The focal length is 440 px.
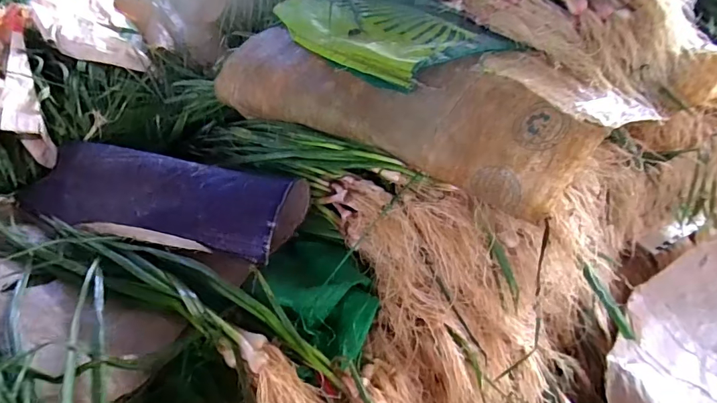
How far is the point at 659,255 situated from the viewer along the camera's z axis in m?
0.78

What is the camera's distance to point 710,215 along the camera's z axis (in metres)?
0.79

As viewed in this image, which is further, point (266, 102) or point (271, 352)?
point (266, 102)

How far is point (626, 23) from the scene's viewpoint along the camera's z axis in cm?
50.6

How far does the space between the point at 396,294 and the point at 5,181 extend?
725mm

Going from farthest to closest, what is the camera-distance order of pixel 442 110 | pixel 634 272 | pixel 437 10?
pixel 634 272 → pixel 437 10 → pixel 442 110

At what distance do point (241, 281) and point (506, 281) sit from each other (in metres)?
0.31

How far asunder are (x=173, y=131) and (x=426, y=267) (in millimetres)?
584

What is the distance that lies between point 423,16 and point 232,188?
0.35 m

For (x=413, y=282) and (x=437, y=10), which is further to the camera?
(x=437, y=10)

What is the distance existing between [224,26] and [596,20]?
2.646 feet

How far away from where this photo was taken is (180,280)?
1.630 feet

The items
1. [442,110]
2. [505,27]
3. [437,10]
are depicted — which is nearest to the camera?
[442,110]

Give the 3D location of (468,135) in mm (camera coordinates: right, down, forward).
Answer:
(114, -68, 457)

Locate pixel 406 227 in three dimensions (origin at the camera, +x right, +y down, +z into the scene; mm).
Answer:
(56, 30, 513)

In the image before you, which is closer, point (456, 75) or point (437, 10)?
point (456, 75)

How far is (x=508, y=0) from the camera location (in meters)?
0.55

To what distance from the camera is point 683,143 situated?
52.9cm

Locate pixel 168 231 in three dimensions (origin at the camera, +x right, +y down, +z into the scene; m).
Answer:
(-0.234, 0.037, 0.542)

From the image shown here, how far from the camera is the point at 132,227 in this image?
1.818 ft

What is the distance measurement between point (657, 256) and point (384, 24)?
0.63m

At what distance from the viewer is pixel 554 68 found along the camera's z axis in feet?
1.60

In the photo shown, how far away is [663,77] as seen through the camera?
0.51 metres
